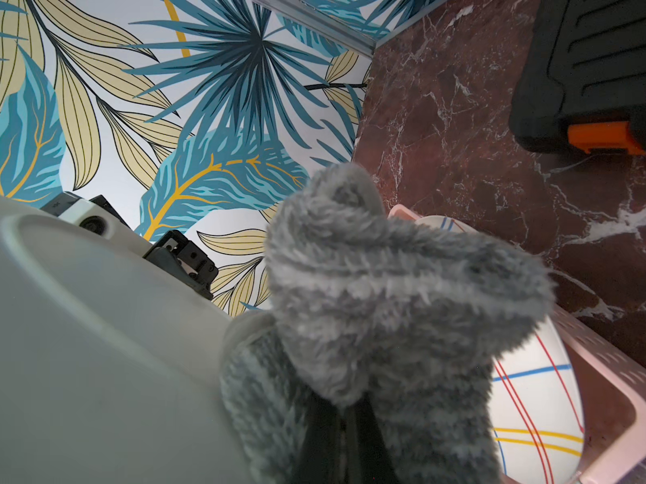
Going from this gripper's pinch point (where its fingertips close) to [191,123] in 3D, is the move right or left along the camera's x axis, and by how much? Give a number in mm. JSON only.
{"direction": "left", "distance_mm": 302}

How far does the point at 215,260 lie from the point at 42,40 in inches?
19.48

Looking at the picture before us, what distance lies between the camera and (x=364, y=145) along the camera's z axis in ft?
2.13

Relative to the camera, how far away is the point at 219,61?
0.62 metres

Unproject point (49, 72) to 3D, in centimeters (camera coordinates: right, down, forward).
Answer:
(-50.8, -29.6, 53.8)

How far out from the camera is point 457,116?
39.5 centimetres

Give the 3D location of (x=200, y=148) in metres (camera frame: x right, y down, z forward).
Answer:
(-0.283, -0.204, 0.652)

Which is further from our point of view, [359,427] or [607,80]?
[607,80]

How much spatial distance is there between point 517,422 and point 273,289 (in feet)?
0.95

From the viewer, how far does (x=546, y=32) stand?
217mm

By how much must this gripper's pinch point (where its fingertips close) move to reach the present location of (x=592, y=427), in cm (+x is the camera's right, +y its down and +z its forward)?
(17.5, 6.7, 7.7)

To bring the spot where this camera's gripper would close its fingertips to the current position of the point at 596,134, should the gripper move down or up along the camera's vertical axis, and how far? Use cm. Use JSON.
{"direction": "up", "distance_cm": 12.5}

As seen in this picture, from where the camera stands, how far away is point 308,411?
8.0 centimetres

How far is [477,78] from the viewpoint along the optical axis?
37.0 cm

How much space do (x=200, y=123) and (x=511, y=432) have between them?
0.73 m

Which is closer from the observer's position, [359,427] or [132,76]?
[359,427]

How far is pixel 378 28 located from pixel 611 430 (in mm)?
759

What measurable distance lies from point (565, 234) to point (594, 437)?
0.536 ft

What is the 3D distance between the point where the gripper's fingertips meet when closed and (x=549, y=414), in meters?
0.21

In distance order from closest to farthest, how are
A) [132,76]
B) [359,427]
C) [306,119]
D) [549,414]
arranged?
[359,427] → [549,414] → [132,76] → [306,119]

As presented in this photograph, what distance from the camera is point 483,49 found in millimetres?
365

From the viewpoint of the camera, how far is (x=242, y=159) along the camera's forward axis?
0.69 meters

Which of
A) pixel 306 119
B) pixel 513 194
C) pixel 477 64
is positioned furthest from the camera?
pixel 306 119

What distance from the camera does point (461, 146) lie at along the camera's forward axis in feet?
1.25

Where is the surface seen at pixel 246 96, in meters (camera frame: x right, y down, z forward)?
(-0.179, -0.324, 0.658)

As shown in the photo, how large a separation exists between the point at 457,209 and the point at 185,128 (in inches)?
23.43

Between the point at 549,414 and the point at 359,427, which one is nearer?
the point at 359,427
